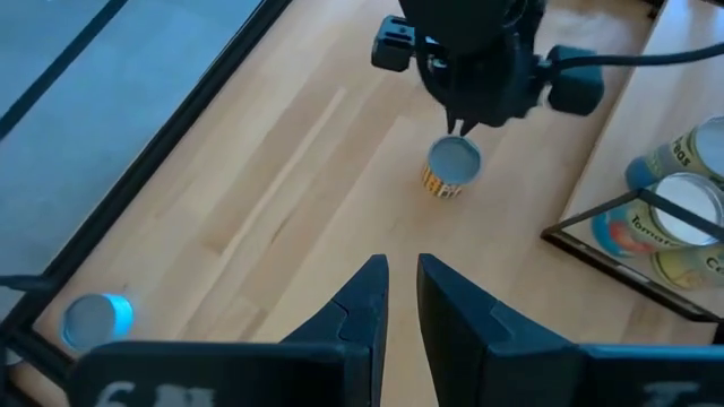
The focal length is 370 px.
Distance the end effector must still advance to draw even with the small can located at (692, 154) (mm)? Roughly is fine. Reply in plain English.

I'd say 248 millimeters.

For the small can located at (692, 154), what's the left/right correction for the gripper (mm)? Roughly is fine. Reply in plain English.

Maybe 303 millimeters to the right.

